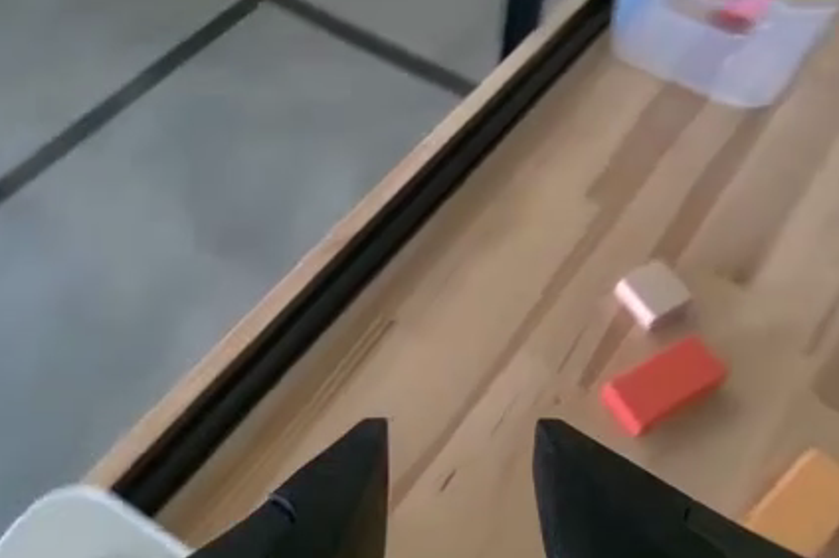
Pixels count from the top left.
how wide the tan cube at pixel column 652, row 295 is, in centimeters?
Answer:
3.4 centimeters.
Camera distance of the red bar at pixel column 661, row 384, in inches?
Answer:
13.2 inches.
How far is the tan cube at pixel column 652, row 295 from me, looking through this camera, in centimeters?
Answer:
36.3 centimeters.
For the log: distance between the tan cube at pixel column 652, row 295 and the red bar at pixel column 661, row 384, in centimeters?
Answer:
5.6 centimeters.
